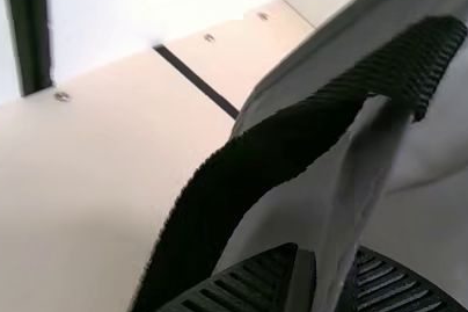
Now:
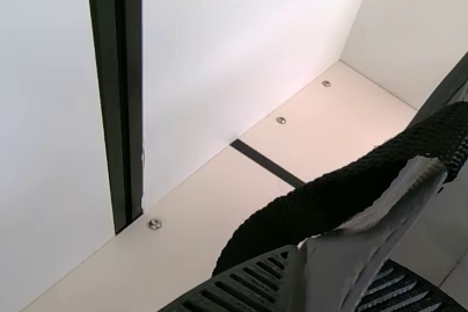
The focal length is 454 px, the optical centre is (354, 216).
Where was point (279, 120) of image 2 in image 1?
[207, 37]
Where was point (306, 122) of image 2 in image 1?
[233, 44]
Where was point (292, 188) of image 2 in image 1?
[203, 95]
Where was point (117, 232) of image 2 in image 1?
[23, 95]
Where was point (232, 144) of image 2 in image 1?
[155, 48]
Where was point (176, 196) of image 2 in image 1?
[89, 78]
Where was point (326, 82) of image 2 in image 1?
[263, 16]
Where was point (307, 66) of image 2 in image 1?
out of view
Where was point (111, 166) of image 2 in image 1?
[14, 22]
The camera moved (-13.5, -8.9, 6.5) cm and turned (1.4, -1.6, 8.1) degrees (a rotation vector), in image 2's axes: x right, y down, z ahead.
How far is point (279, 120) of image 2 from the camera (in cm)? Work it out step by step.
In image 1: (207, 37)
Lens distortion: small
With the camera's turn undone = (207, 37) rotated by (-1.4, 1.6, -8.1) degrees = (200, 72)
Shift in x = 200 - 279 = -79 px
Pixels from centre = 200 - 354 = -154 px
Depth = (focal length * move right - pixels from centre * move ahead) / shift = (454 * (-13.5) - (-154) * 6.5) / (-79) = (-6129 - (-1001)) / (-79) = -5128 / (-79) = 64.9 cm
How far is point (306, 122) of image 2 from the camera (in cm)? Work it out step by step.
In image 1: (233, 44)
Lens distortion: small
With the camera's turn undone = (233, 44) rotated by (-1.4, 1.6, -8.1) degrees = (226, 75)
Shift in x = 226 - 306 = -80 px
Pixels from centre = 226 - 354 = -128 px
Depth = (focal length * move right - pixels from centre * move ahead) / shift = (454 * (-13.5) - (-128) * 6.5) / (-80) = (-6129 - (-832)) / (-80) = -5297 / (-80) = 66.2 cm
